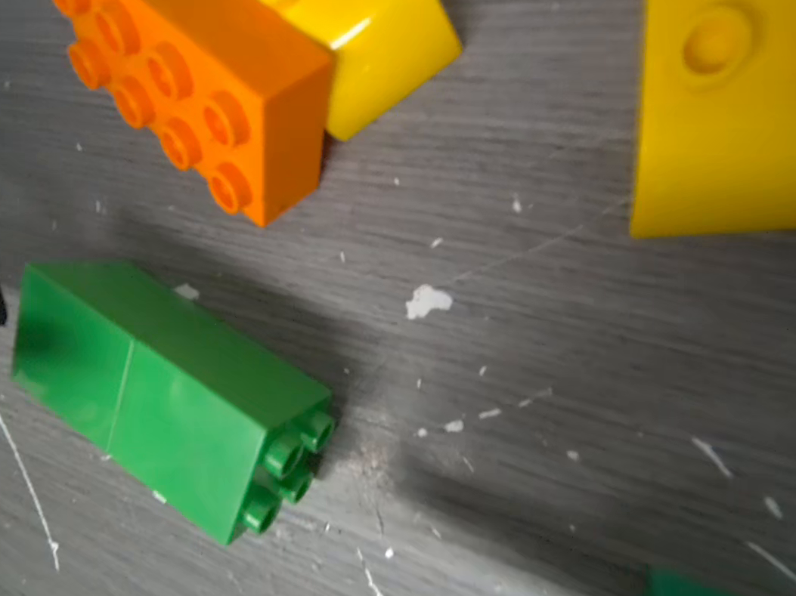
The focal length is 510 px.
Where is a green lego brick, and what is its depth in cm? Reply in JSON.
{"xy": [193, 406], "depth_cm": 11.3}
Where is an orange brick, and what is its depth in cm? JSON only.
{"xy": [214, 75], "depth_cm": 9.4}
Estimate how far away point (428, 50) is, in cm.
10.0
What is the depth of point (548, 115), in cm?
10.1
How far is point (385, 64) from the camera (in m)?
0.101
